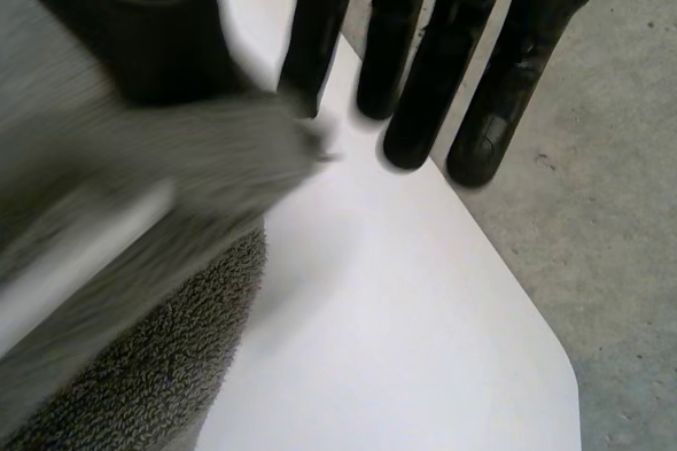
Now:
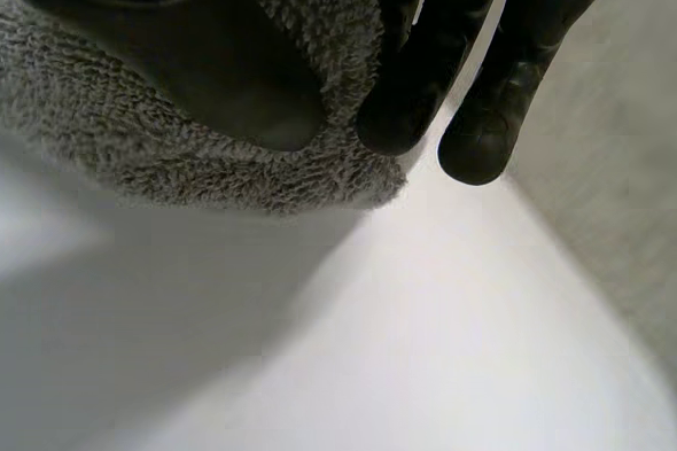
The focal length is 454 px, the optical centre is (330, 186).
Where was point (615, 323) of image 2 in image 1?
[517, 299]
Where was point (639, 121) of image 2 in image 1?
[552, 79]
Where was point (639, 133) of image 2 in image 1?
[551, 94]
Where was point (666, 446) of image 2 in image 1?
[546, 430]
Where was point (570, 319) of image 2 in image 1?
[456, 292]
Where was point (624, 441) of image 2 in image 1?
[493, 426]
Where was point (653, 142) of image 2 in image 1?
[565, 104]
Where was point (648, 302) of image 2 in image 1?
[554, 278]
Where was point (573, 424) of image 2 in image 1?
[423, 409]
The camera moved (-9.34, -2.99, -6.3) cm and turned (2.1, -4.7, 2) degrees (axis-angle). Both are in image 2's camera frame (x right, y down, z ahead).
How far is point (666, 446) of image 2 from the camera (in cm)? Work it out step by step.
In image 1: (546, 430)
Lens distortion: small
Without the rotation = (546, 430) rotated by (-2.1, 4.7, -2) degrees = (608, 455)
Disparity in x = 608 - 666 = -58 px
Pixels from centre = 608 - 330 = 278 px
Depth = (focal length · move right - pixels from centre · move ahead) / disparity = (454 · (-9.34) - 278 · (-6.3)) / (-58) = (-4240.36 - (-1751.4)) / (-58) = -2488.96 / (-58) = 42.9 cm
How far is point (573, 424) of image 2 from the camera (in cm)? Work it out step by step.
In image 1: (423, 409)
Lens distortion: small
Without the rotation = (423, 409) rotated by (-2.1, 4.7, -2) degrees = (473, 431)
Disparity in x = 473 - 573 = -100 px
Pixels from centre = 473 - 330 = 143 px
Depth = (focal length · move right - pixels from centre · move ahead) / disparity = (454 · (-9.34) - 143 · (-6.3)) / (-100) = (-4240.36 - (-900.9)) / (-100) = -3339.46 / (-100) = 33.4 cm
